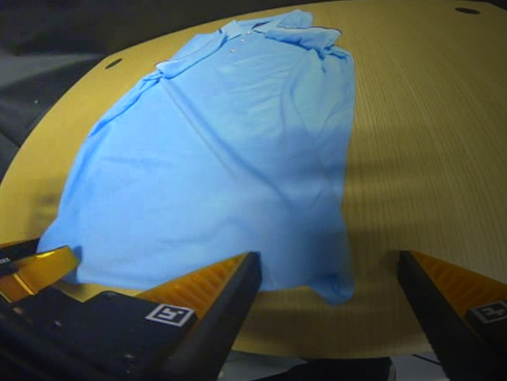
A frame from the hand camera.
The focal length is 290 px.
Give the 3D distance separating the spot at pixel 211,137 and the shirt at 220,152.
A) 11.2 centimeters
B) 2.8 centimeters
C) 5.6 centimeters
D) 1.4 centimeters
B
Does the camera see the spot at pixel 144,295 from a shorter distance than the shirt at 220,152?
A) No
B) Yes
B
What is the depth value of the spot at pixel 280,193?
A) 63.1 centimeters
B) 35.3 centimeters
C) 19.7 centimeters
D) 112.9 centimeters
C
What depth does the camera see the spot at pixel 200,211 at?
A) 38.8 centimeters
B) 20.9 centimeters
B
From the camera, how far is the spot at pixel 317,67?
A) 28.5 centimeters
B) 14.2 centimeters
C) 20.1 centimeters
A
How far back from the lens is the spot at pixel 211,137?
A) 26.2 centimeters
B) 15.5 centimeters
A
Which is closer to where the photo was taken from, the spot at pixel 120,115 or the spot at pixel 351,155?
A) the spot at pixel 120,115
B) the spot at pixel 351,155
B
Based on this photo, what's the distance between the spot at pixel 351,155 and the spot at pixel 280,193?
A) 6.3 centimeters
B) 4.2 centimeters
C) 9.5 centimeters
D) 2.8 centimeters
A
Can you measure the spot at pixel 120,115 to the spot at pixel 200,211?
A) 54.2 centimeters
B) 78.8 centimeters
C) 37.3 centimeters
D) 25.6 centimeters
D
